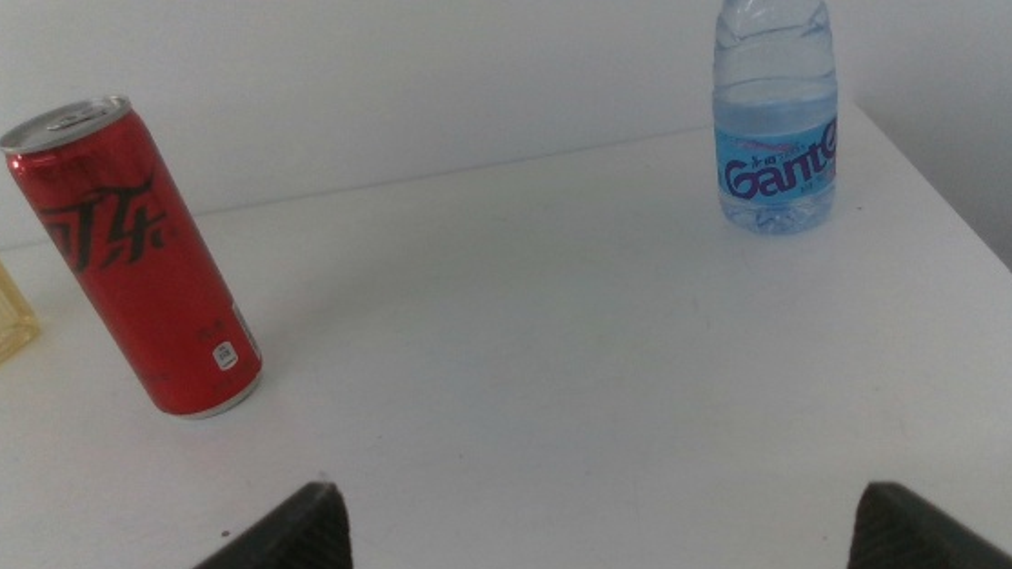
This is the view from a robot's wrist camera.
Measure longest side of the can. Use inches. Reply in plain English.
Answer:
Measured end to end, the can is approximately 6.1 inches.
Depth estimate for the can, please. Use inches. Reply in plain English.
Answer:
The distance from the camera to the can is 14.4 inches.
